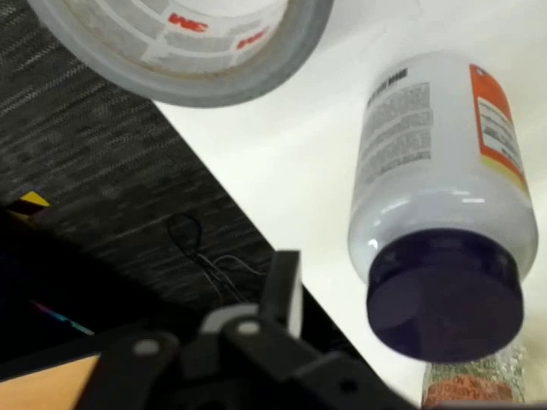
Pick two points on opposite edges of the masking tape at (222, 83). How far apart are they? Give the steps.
Actual span ≈ 9.6 cm
Opposite edges: (41, 21), (327, 21)
Span in the image = 327 − 41 = 286 px
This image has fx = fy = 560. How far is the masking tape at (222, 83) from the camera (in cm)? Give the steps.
Depth = focal length × actual span ÷ span in the image = 560 × 9.6 ÷ 286 = 18.8 cm
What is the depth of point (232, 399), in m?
0.112
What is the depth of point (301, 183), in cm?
28.2
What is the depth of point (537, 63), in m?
0.229
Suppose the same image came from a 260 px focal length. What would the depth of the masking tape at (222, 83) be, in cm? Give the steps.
Depth = focal length × actual span ÷ span in the image = 260 × 9.6 ÷ 286 = 8.7 cm
